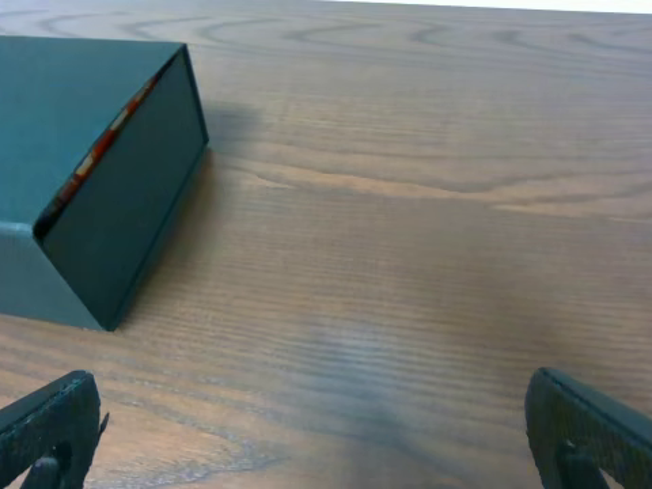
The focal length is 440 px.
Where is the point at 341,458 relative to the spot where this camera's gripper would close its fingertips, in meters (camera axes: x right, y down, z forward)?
(0.012, 0.064, 0.109)

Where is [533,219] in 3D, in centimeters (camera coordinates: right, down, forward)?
(13.9, -1.7, 30.1)

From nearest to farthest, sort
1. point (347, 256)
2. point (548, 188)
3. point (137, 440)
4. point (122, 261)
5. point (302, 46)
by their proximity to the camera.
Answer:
point (137, 440) < point (122, 261) < point (347, 256) < point (548, 188) < point (302, 46)

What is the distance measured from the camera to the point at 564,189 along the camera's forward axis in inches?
12.60

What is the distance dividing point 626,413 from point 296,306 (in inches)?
7.65

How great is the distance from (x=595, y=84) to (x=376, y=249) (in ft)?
0.951

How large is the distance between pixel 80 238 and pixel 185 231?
89mm

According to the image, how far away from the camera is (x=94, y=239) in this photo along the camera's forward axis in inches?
8.57

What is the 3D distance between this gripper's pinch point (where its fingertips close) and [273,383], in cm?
13.9

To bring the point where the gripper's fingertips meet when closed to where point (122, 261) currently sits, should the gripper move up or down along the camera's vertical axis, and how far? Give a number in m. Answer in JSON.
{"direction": "up", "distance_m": 0.025}

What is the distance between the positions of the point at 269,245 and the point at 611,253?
21.6cm

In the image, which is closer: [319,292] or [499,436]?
[499,436]

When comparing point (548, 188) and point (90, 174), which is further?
point (548, 188)

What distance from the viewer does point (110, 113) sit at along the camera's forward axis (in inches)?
9.02

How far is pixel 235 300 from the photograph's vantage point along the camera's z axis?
259mm

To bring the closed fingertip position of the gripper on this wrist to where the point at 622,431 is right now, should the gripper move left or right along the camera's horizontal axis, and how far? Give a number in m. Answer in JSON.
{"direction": "right", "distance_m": 0.050}

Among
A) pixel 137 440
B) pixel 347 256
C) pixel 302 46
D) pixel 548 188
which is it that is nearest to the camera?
pixel 137 440

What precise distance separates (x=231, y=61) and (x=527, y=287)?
348 millimetres

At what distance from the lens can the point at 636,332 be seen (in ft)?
0.810

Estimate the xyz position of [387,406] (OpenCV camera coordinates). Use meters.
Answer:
(0.030, 0.080, 0.219)

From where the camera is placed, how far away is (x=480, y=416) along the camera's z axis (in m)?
0.217

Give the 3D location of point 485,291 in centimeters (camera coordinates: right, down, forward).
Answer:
(9.3, 2.8, 26.3)

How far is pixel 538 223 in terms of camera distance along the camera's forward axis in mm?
299

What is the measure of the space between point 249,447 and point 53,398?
0.480 feet

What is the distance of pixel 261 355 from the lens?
236 millimetres

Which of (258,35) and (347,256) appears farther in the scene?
(258,35)

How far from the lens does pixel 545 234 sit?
0.962 ft
